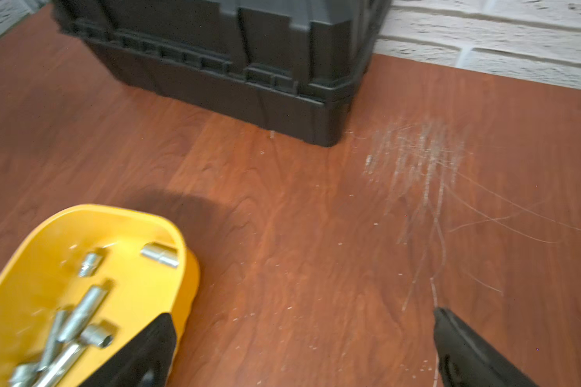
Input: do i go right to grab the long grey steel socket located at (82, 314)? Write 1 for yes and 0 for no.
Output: 0
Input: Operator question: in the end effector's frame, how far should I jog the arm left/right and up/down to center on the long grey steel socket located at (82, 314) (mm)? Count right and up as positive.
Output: [-227, -142]
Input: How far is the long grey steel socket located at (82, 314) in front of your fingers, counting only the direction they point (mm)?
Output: 114
